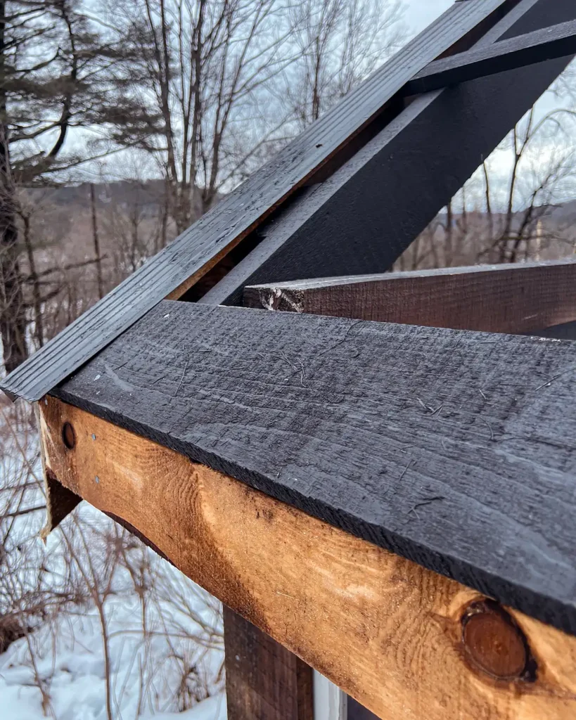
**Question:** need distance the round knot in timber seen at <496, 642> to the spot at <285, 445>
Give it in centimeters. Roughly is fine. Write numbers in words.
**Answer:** fourteen centimetres

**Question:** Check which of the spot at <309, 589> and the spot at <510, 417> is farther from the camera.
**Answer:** the spot at <309, 589>

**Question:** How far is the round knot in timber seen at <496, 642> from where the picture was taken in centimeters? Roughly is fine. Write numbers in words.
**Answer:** thirty-three centimetres

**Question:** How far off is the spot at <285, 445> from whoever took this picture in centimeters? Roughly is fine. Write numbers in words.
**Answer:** thirty-eight centimetres

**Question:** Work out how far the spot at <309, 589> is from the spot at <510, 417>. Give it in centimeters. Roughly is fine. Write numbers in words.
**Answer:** fifteen centimetres

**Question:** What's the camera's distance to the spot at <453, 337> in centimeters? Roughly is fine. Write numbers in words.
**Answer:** thirty-eight centimetres

